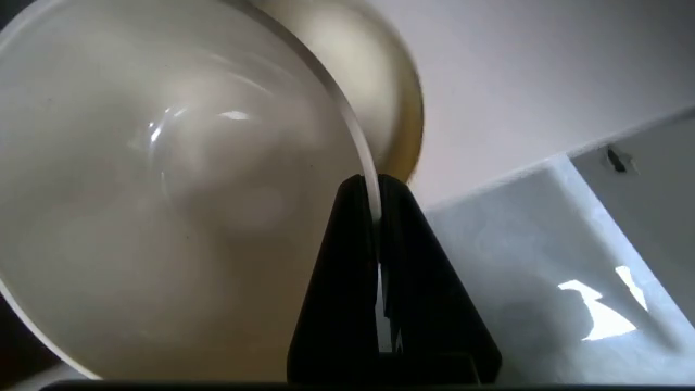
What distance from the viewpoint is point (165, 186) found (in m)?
0.18

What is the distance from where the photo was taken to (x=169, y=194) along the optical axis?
18.0 centimetres

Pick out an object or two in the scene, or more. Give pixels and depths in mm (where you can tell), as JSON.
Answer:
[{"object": "bowl", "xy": [163, 206], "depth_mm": 179}, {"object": "yellowish dish", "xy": [374, 75]}]
